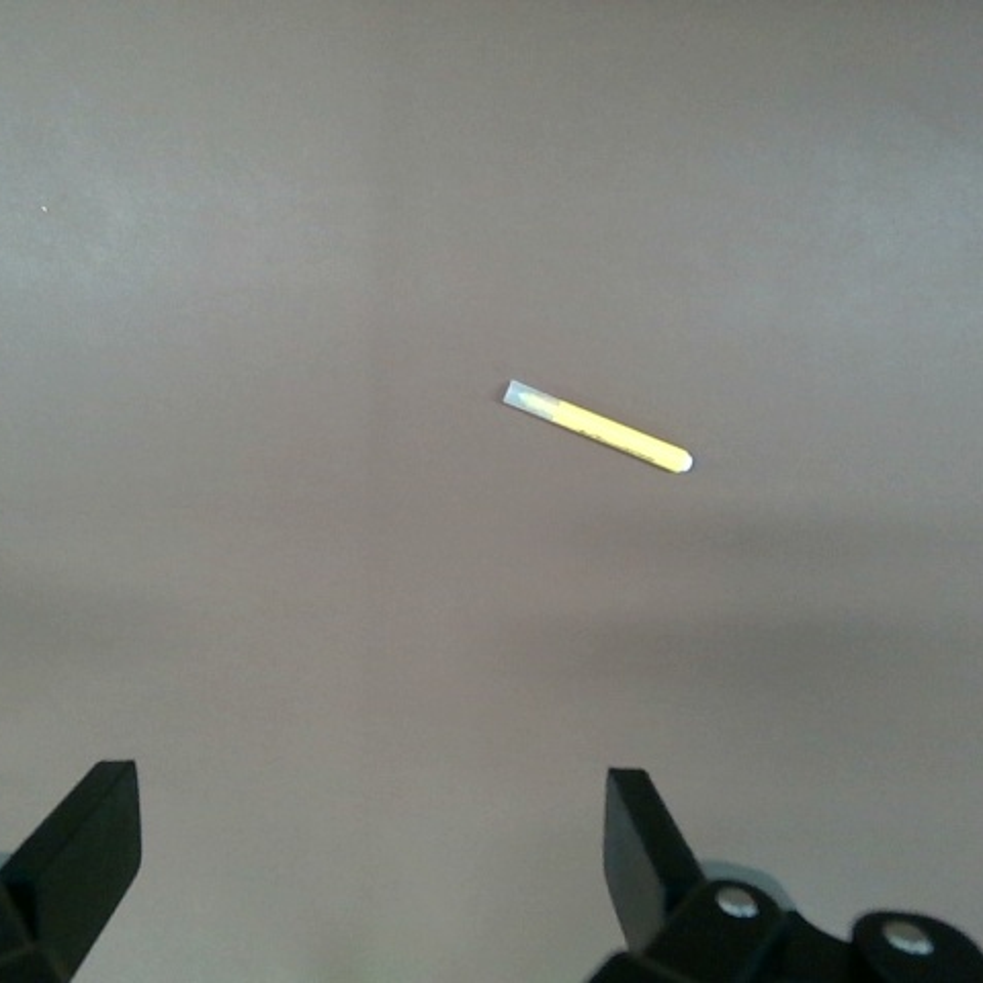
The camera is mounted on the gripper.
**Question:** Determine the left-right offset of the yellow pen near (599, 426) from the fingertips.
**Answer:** 12.3 cm right

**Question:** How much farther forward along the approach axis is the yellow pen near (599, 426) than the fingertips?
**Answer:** around 36.5 cm

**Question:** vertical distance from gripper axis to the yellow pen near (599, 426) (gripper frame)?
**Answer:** 6.2 cm up

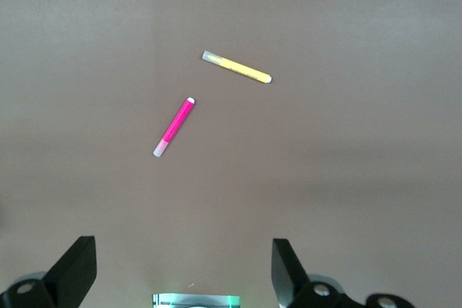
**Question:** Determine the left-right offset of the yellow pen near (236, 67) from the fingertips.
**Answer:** 6.7 cm right

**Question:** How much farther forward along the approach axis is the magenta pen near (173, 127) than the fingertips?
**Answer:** around 44.1 cm

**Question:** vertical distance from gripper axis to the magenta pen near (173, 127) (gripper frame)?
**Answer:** 2.0 cm up

